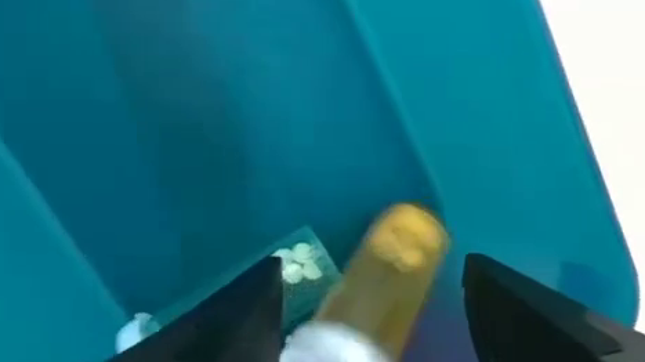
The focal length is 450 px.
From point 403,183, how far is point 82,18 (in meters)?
0.108

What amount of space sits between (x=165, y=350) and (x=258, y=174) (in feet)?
0.269

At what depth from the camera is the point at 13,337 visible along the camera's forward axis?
4.98 inches

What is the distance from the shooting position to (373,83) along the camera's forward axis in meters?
0.143

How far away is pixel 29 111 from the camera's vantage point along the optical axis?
119mm

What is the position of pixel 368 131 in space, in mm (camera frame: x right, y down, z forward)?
(15, -16, 147)

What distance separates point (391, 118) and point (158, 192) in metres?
0.076

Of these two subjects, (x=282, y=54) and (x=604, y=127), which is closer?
(x=282, y=54)

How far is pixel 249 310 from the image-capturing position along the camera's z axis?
7.6 cm

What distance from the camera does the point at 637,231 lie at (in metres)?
0.190

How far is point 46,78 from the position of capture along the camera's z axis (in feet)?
0.392

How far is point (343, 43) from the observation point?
0.458 feet

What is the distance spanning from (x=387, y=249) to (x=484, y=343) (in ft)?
0.134

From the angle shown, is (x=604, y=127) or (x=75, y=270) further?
(x=604, y=127)

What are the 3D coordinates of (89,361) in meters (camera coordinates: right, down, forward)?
(-0.072, 0.055, 0.133)

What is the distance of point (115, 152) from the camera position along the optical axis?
0.127 meters

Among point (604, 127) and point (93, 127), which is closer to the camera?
point (93, 127)
